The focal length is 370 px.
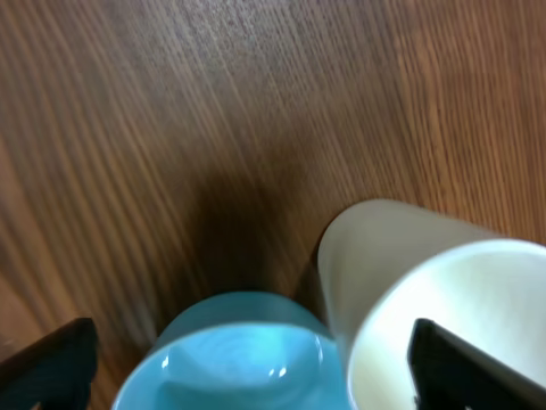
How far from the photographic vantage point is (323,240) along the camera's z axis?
0.603ft

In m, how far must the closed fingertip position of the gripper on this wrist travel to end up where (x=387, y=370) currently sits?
0.08

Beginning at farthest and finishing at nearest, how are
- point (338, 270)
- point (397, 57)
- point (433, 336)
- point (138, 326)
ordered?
point (138, 326)
point (397, 57)
point (338, 270)
point (433, 336)

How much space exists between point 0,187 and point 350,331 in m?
0.17

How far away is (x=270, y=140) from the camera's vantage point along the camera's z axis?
173mm

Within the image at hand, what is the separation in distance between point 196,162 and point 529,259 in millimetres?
132

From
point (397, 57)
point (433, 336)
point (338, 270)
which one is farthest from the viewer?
point (397, 57)

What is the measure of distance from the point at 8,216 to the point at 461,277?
0.21 meters

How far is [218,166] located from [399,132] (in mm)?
88

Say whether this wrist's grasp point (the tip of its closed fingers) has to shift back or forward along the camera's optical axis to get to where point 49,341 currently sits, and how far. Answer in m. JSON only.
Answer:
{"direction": "back", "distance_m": 0.020}

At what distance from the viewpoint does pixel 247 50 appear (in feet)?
0.53

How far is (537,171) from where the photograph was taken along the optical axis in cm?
19.2

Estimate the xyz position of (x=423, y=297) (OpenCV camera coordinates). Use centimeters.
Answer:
(7.1, 4.4, 17.8)

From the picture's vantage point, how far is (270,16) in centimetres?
15.8

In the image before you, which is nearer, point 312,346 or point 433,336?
point 433,336

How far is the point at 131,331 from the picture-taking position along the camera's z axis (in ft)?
0.63

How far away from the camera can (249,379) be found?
0.677 ft

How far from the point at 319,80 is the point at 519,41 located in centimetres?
9.4

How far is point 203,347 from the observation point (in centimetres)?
19.7

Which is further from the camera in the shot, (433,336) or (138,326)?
(138,326)

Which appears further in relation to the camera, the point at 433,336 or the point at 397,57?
the point at 397,57

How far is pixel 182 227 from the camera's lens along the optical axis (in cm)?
17.9

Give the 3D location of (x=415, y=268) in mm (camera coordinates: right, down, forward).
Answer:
(40, 18, 104)

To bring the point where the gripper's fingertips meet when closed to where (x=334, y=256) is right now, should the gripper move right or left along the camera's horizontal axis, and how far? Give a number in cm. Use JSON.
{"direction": "right", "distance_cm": 3.2}

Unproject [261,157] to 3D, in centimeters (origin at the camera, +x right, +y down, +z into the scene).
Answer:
(-0.6, -2.2, 17.4)

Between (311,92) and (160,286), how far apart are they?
0.394 feet

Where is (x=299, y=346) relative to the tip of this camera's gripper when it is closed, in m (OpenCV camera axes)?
(0.020, 0.043, 0.106)
